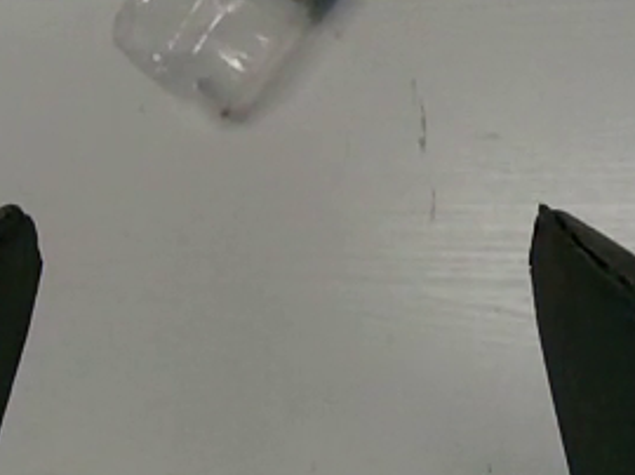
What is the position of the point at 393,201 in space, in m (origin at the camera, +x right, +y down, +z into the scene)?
(0.035, -0.017, 0.425)

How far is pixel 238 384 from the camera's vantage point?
0.45m

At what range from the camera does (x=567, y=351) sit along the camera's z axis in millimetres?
131

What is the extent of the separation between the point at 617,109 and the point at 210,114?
0.21m

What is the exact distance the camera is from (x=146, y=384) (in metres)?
0.48

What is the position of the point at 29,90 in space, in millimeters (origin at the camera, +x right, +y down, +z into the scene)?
(-174, -89, 551)

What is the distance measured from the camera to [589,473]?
12.3 cm

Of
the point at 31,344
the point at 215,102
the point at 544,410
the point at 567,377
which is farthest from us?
the point at 31,344

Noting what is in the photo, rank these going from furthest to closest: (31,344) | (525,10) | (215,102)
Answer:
(31,344) → (215,102) → (525,10)

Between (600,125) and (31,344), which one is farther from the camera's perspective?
(31,344)

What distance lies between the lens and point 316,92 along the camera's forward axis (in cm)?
45.3

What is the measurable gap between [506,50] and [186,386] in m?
0.22

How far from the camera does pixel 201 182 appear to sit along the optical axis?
18.85 inches

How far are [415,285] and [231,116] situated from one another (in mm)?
136

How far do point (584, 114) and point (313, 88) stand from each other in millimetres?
135

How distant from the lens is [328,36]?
45.5 cm

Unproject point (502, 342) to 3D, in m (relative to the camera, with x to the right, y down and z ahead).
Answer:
(0.077, 0.043, 0.392)

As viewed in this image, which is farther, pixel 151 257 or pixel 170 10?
pixel 151 257

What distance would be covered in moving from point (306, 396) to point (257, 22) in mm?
176

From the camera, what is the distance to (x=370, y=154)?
1.423 feet

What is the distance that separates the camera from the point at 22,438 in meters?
0.51

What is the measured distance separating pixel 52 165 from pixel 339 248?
0.640 feet

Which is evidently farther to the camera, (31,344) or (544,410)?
(31,344)
